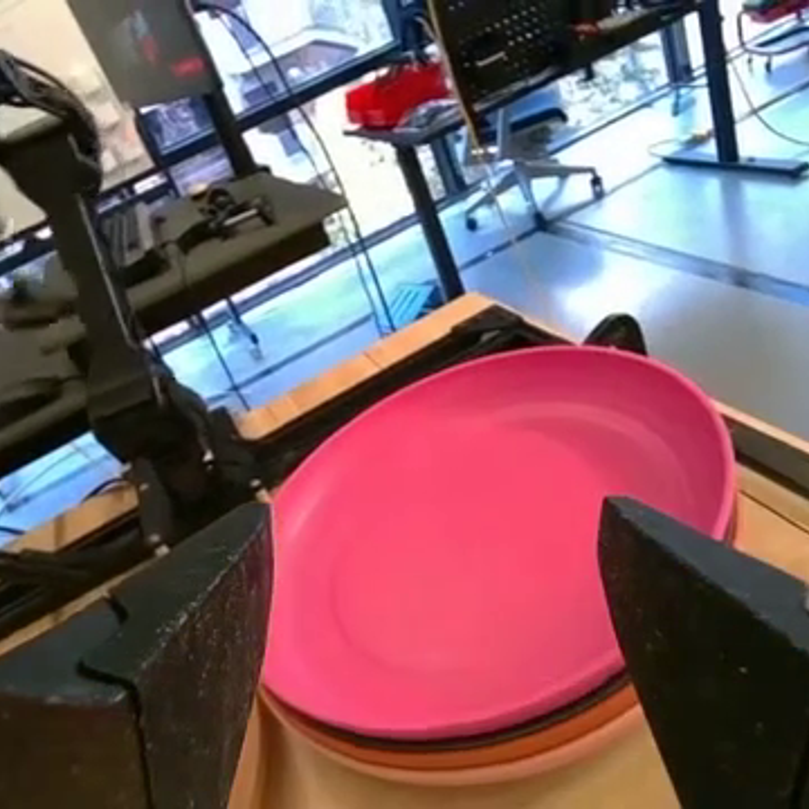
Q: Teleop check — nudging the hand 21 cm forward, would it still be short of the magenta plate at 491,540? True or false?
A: false
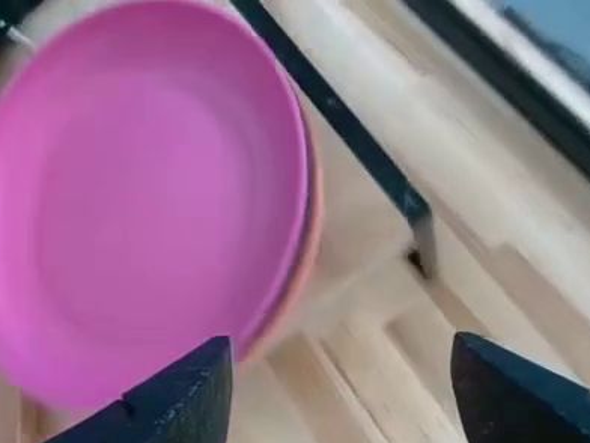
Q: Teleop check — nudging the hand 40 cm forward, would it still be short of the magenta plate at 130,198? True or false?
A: false
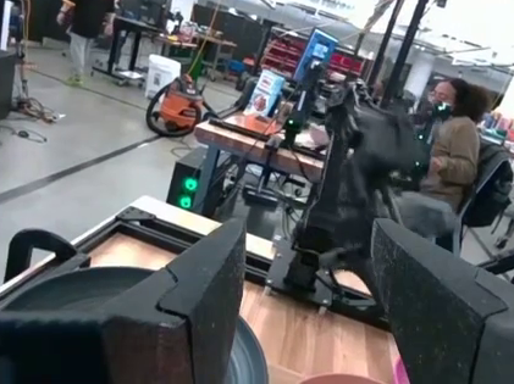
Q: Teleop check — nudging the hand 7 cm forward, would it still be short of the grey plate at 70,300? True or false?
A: true
